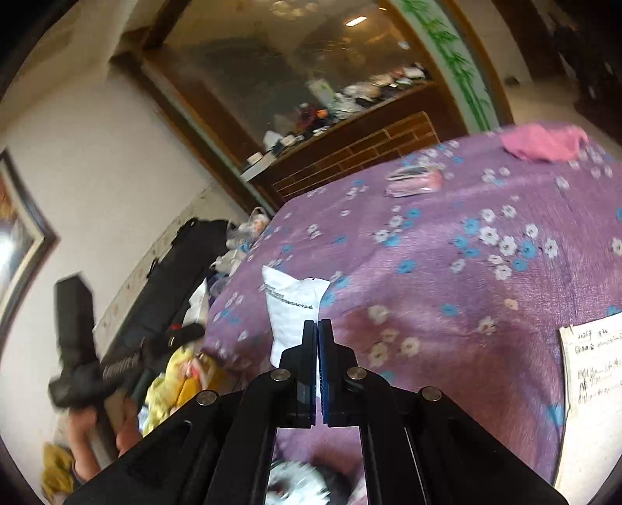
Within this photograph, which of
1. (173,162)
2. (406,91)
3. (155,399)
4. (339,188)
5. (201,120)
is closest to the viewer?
(155,399)

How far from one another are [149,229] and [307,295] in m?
1.628

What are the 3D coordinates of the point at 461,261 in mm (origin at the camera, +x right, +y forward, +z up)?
(163, 233, 4)

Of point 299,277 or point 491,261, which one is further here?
point 299,277

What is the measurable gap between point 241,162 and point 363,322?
1406 millimetres

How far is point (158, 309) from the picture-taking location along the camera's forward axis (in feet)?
3.607

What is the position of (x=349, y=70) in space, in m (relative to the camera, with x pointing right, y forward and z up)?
(0.162, 0.870, 0.943)

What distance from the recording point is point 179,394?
279mm

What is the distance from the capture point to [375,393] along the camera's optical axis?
0.235ft

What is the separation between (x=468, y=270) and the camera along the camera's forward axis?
0.221 m

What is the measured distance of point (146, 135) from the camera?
128.0cm

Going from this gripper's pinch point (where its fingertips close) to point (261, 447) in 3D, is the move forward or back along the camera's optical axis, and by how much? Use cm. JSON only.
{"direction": "back", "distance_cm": 7.8}

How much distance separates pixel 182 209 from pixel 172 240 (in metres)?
0.253

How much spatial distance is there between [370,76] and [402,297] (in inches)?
43.76

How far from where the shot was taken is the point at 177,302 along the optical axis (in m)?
1.171

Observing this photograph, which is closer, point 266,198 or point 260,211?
point 260,211

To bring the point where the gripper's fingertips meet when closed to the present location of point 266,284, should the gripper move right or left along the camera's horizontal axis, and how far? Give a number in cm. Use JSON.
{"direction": "left", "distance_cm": 3.6}

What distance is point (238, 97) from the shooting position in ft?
3.872

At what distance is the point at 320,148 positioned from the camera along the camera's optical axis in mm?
1058

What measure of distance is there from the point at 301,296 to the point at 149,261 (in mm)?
1565

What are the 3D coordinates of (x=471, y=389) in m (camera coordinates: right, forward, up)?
(0.125, 0.143, -0.100)

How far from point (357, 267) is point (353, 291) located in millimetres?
45

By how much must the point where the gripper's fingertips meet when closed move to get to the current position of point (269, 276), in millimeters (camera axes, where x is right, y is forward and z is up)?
(-35, 44, 28)

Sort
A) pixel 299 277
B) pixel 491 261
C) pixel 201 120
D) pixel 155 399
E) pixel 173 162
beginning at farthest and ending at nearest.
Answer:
pixel 173 162 > pixel 201 120 > pixel 299 277 > pixel 155 399 > pixel 491 261

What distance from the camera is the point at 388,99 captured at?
30.54 inches

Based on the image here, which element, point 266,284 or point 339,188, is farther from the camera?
point 339,188

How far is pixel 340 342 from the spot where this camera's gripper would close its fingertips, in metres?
0.148
